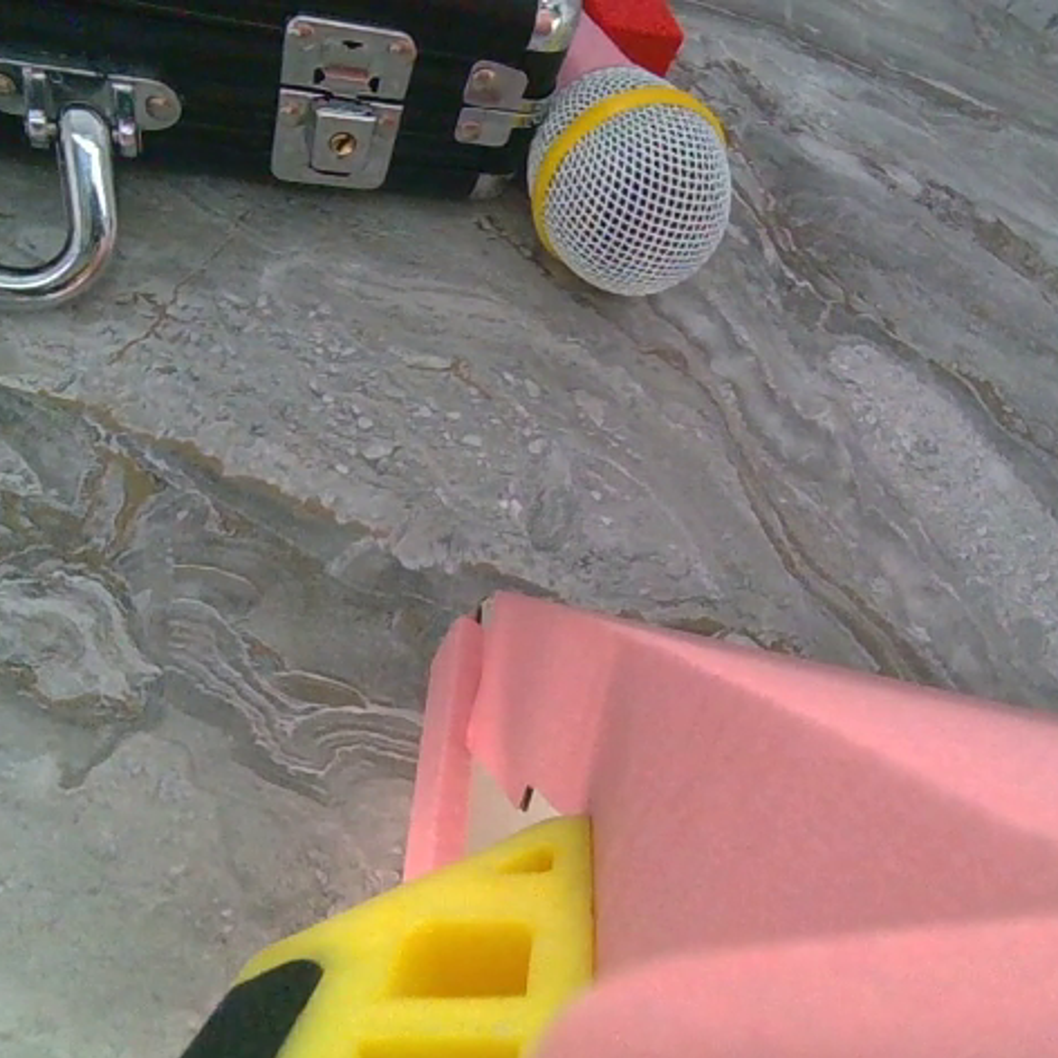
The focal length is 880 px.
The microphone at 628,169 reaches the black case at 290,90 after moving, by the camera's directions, 0.07 meters left, 0.01 meters up and 0.02 meters back.
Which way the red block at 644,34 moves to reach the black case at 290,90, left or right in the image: left.
